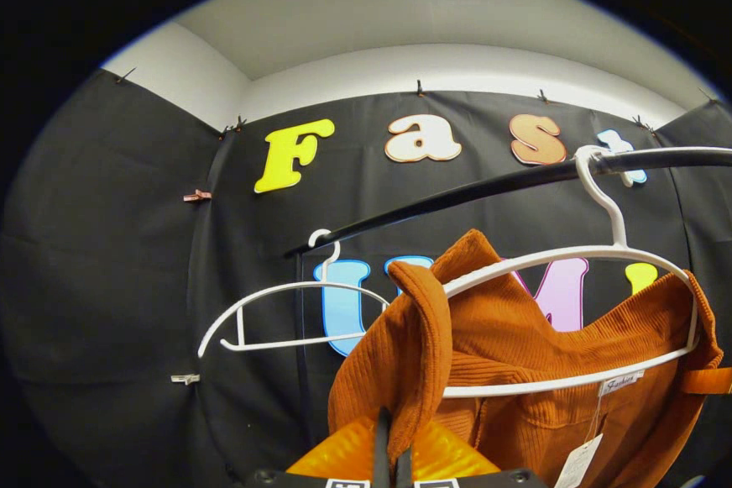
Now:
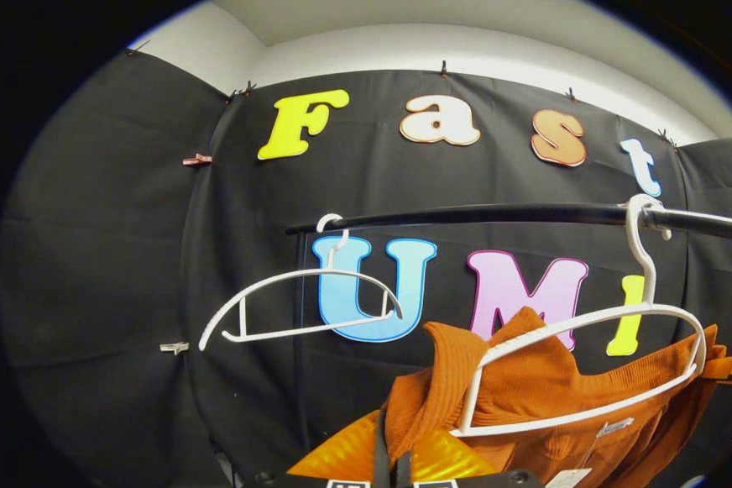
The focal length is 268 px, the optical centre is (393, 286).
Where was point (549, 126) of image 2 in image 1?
[526, 130]
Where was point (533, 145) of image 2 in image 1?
[513, 151]
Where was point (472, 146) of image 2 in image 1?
[455, 160]
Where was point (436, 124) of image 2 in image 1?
[418, 143]
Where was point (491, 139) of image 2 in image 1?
[472, 150]
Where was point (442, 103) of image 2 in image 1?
[422, 122]
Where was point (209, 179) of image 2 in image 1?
[210, 214]
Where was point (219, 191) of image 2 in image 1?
[220, 225]
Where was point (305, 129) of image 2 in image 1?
[296, 160]
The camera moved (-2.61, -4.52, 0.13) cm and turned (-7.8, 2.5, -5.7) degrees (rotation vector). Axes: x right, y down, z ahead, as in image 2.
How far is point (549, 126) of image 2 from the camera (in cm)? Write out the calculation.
Match in image 1: (526, 130)
Lens distortion: too large to triangulate
Depth by eye ~ 60.8 cm
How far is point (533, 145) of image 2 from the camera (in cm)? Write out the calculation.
Match in image 1: (513, 151)
Lens distortion: too large to triangulate
Depth by eye ~ 63.1 cm
